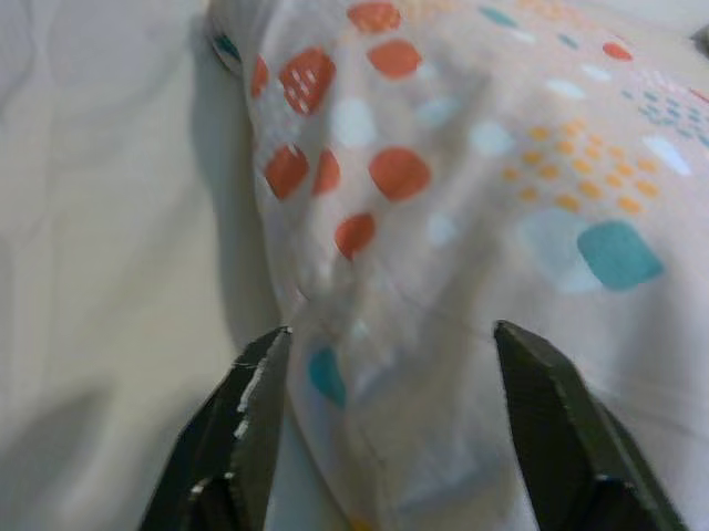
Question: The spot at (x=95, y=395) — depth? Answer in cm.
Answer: It's 19.4 cm away.

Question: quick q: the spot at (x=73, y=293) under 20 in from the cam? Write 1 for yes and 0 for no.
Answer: 1

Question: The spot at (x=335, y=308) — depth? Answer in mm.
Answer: Roughly 176 mm.

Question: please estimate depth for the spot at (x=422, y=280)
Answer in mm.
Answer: Its depth is about 156 mm.

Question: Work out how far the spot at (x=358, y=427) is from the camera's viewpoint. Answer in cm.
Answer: The depth is 15.6 cm.

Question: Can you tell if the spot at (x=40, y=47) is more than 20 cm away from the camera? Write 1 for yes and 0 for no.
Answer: 1

